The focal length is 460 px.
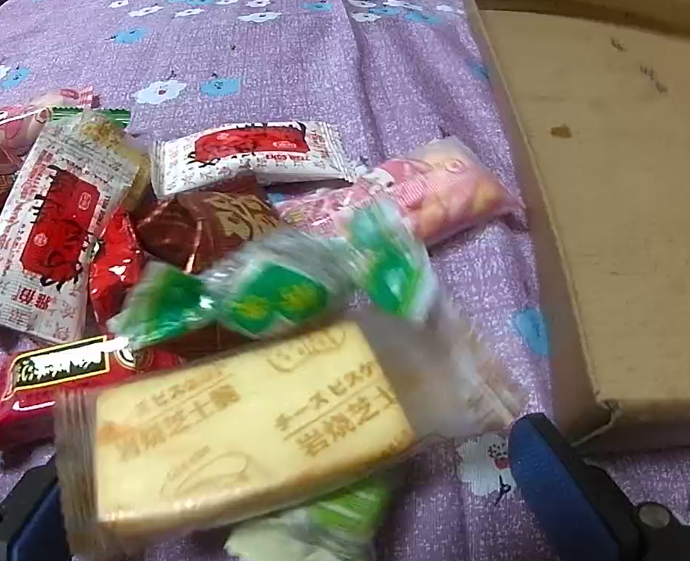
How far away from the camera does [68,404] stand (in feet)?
0.270

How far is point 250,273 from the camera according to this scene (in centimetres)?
10.2

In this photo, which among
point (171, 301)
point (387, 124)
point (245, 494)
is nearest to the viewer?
point (245, 494)

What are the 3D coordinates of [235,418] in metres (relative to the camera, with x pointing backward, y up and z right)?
(-0.085, -0.027, -0.021)

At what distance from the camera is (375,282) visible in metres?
0.112

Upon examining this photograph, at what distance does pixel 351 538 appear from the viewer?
0.082 meters

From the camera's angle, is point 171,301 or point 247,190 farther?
point 247,190

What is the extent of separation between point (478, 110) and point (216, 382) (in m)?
0.176

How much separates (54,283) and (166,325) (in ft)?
0.164

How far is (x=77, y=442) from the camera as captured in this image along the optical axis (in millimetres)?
77

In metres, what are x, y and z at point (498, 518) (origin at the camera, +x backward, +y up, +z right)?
(-0.099, -0.059, 0.039)

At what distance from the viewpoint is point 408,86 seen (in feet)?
0.678

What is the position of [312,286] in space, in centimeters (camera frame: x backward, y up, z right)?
(-10.4, -0.1, -0.7)

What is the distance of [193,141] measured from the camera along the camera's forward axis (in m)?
0.163

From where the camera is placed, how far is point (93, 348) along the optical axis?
0.343 feet

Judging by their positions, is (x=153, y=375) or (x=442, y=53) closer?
(x=153, y=375)

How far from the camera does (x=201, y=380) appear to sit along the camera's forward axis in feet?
0.293

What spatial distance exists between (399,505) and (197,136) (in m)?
0.146

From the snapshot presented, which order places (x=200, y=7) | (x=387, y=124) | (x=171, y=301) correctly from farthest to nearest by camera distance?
(x=200, y=7) → (x=387, y=124) → (x=171, y=301)

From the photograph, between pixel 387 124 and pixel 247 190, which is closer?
pixel 247 190

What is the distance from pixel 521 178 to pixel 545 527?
4.63 inches

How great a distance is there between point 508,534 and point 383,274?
0.074m

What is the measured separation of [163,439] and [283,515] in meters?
0.028
